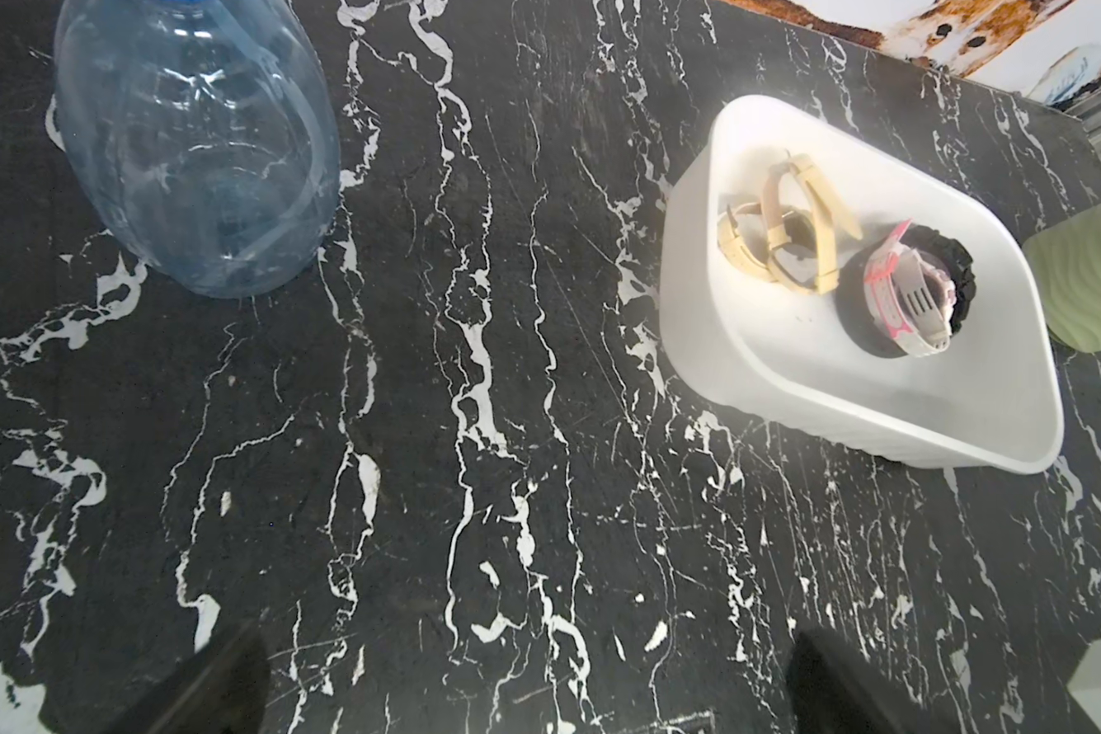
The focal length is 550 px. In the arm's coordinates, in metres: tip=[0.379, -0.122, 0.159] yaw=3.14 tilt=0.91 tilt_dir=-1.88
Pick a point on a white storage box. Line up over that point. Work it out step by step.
White storage box: at (952, 391)
Going straight down, the gripper lands at: (401, 613)
Error right in the image ≈ 0.343 m
Error up in the image ≈ 0.117 m
Image right, in the arm's axes = (cos(yaw), sin(yaw)) = (cos(3.14), sin(3.14)) = (-1.000, 0.002)
Image up, in the arm's axes = (-sin(yaw), cos(yaw)) = (-0.002, -1.000)
Move = error right × image right + error up × image up = 0.343 × (-1.000, 0.002) + 0.117 × (-0.002, -1.000) = (-0.343, -0.116) m
Goal = tip + move = (0.379, -0.122) + (-0.343, -0.116) = (0.036, -0.238) m
Length of the move = √((-0.343)² + (-0.116)²) = 0.362 m
Lined up before the move (within 0.02 m)? 0.362 ≥ 0.02, so no
